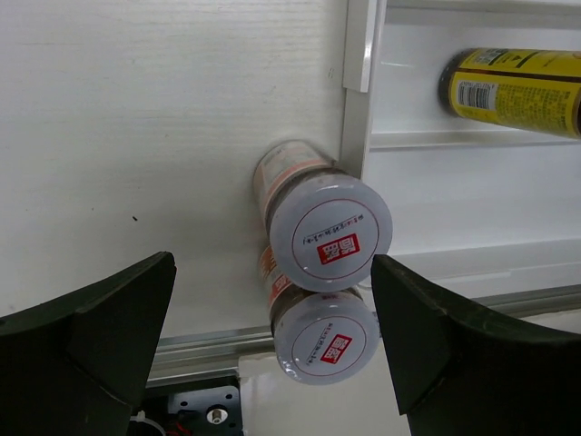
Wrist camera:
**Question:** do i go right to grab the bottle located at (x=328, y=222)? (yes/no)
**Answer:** Yes.

